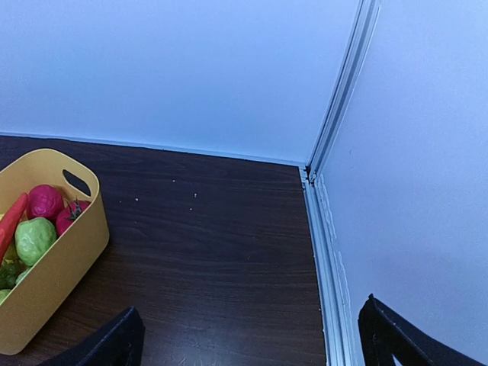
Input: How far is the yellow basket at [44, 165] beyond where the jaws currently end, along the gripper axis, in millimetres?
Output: 272 millimetres more.
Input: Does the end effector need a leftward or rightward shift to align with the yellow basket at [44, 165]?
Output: My answer: left.
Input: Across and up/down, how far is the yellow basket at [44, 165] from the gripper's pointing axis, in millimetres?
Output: It's 357 millimetres left and 30 millimetres down in the gripper's frame.
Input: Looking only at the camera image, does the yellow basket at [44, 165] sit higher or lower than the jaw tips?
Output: The yellow basket at [44, 165] is higher in the camera image.
